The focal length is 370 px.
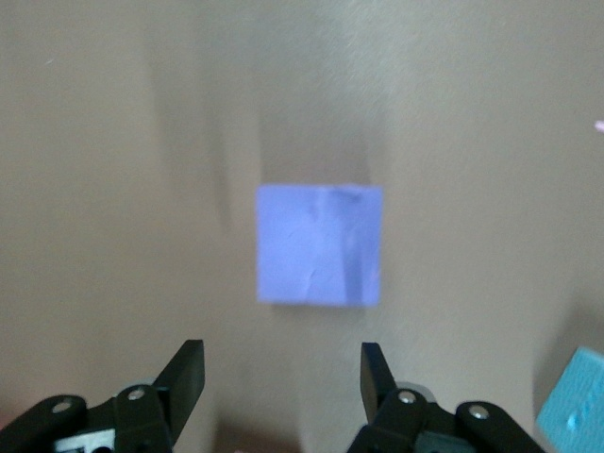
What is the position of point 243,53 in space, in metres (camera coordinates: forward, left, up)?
(0.228, 0.038, 0.111)

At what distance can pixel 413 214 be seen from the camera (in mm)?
233

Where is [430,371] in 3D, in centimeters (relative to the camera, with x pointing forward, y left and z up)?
(24.8, -8.6, -9.6)

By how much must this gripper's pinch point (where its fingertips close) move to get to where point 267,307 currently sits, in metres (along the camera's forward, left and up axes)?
(0.088, 0.015, 0.009)

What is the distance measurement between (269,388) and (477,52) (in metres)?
0.26

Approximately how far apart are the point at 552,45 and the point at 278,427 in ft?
1.00

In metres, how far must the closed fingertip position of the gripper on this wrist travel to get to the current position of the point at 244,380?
0.11

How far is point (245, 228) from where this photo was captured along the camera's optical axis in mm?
245

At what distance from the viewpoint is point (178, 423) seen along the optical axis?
0.13 m

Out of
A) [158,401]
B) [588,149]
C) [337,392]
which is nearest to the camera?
[158,401]

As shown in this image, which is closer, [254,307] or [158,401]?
[158,401]

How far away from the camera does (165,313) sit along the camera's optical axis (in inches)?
10.24

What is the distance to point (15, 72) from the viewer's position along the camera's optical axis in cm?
24.3

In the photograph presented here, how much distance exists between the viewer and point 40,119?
247 mm

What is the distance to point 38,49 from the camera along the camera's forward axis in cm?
23.9

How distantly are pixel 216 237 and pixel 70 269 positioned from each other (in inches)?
4.44

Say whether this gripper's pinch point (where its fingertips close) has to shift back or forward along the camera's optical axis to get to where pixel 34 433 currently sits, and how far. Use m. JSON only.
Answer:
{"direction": "back", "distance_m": 0.072}

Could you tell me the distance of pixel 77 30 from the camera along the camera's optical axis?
0.23 meters

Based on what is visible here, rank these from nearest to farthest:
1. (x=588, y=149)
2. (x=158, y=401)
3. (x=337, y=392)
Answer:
1. (x=158, y=401)
2. (x=588, y=149)
3. (x=337, y=392)

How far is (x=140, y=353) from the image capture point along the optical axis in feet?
0.88

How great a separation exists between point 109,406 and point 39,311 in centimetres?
20.7

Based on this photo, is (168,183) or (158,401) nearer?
(158,401)

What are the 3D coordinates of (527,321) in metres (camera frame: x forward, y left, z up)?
(0.237, -0.145, -0.059)

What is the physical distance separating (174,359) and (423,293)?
164 mm

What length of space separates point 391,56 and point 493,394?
0.23m

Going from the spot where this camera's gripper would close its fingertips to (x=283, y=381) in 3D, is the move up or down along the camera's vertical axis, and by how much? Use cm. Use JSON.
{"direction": "down", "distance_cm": 4.5}

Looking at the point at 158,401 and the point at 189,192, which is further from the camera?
the point at 189,192
